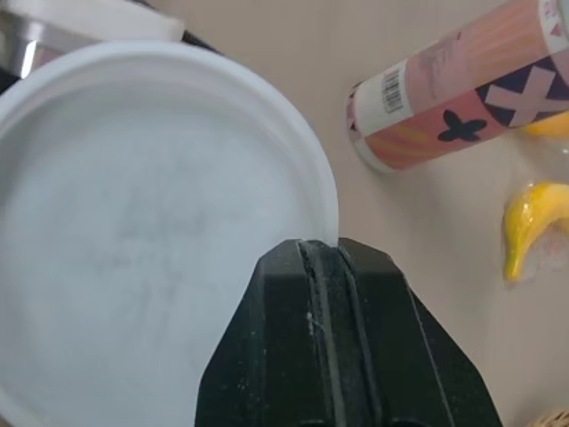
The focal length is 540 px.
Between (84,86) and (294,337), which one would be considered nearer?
(294,337)

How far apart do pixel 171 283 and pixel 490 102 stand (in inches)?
8.99

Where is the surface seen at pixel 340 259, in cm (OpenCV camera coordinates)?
(0.8, 0.7, 8.3)

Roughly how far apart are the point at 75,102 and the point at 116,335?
0.04 meters

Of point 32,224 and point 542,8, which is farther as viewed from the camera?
point 542,8

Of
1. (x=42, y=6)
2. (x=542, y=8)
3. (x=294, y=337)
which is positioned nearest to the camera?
(x=294, y=337)

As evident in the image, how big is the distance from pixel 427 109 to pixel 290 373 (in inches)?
10.58

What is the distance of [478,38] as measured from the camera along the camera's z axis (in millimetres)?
281

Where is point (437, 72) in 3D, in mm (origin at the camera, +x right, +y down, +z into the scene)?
(84, -77, 299)

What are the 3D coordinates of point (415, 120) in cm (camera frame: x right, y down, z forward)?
(7.5, -5.3, 31.4)

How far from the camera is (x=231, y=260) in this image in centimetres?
10.9

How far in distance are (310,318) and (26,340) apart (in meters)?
0.05

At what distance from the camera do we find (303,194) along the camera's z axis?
0.354 ft

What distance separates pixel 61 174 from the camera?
97mm

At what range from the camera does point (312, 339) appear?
6.5 centimetres

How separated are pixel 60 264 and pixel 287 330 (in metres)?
0.05

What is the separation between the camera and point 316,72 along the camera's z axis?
1.124ft

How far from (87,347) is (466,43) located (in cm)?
25.6

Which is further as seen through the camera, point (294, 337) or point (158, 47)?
point (158, 47)

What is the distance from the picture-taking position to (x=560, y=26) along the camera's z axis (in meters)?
0.25

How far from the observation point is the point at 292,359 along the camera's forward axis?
0.204ft

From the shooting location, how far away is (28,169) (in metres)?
0.09

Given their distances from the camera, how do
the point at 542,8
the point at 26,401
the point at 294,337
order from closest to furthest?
the point at 294,337
the point at 26,401
the point at 542,8
